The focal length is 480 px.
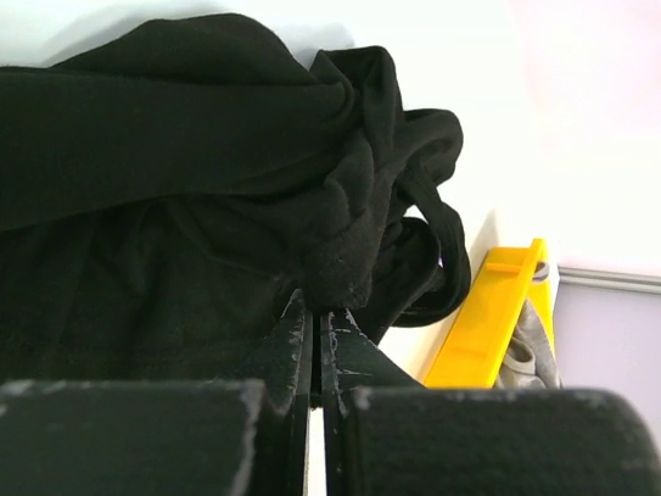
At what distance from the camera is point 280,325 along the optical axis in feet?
0.360

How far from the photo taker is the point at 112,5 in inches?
7.07

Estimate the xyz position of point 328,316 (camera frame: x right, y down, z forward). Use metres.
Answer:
(-0.001, 0.017, 0.118)

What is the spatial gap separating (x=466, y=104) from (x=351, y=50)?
0.260 meters

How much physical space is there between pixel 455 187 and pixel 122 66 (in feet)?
1.232

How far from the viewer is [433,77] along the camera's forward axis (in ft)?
1.386

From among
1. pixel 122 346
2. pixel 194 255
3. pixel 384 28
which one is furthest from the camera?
pixel 384 28

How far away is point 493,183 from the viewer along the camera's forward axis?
586 mm

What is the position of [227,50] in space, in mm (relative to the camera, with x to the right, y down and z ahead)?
(-41, -78, 185)

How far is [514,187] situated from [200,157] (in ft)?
1.896

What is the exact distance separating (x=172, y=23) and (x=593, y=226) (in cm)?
87.8

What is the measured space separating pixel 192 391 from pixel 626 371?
3.418 feet

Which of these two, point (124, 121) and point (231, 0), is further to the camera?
point (231, 0)

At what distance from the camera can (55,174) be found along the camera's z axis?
142 mm

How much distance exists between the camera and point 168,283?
0.199m

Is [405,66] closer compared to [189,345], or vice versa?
[189,345]

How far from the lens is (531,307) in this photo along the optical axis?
1.724 ft

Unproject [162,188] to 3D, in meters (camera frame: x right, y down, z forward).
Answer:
(-0.060, -0.021, 0.169)

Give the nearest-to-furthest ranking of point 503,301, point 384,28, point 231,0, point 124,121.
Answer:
point 124,121
point 231,0
point 384,28
point 503,301

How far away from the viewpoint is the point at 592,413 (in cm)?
3.4

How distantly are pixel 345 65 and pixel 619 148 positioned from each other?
0.597m

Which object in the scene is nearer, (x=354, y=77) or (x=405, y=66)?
(x=354, y=77)

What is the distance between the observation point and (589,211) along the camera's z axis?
83.4 cm
